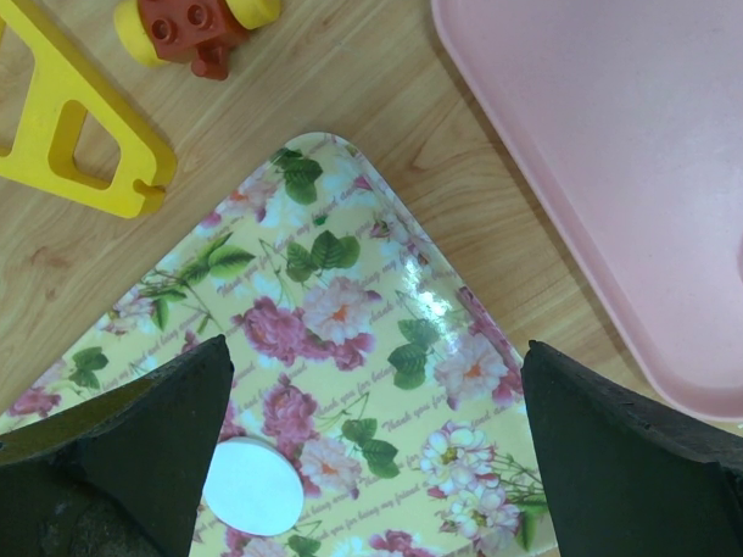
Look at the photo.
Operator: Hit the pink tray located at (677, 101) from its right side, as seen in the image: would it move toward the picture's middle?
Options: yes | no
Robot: yes
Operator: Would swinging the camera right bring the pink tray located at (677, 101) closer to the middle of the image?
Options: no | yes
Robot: yes
